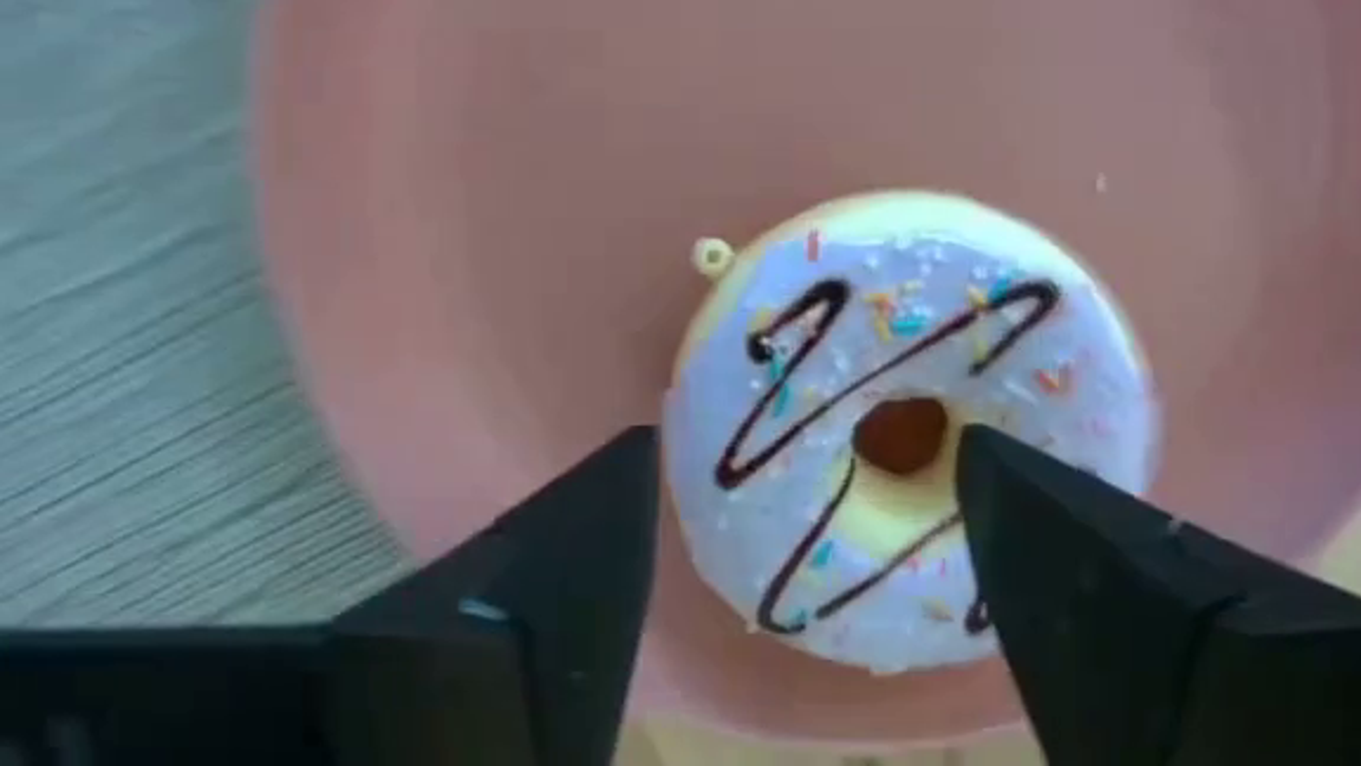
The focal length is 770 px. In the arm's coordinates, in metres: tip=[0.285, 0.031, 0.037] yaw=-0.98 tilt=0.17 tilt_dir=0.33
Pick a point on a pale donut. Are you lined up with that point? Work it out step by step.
Pale donut: at (910, 448)
Spot straight below the gripper: (817, 440)
Error right in the picture ≈ 0.019 m
Error up in the picture ≈ -0.006 m
Picture right, in the arm's axes = (cos(yaw), sin(yaw)) = (cos(-0.98), sin(-0.98)) = (0.557, -0.830)
Picture up, in the arm's axes = (-sin(yaw), cos(yaw)) = (0.830, 0.557)
Move = error right * picture right + error up * picture up = 0.019 * (0.557, -0.830) + (-0.006) * (0.830, 0.557) = (0.006, -0.019) m
New position = tip + move = (0.285, 0.031) + (0.006, -0.019) = (0.291, 0.012) m
Distance to move = sqrt(0.006^2 + (-0.019)^2) = 0.01992 m
Lined up (within 0.02 m)? 0.01992 < 0.02, so yes
